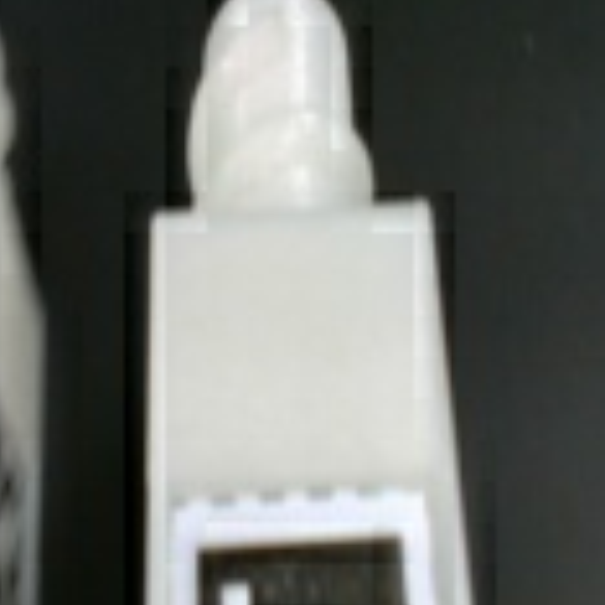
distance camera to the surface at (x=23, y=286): 5.6 inches
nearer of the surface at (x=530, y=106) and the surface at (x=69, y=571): the surface at (x=69, y=571)
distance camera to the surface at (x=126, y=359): 6.0 inches
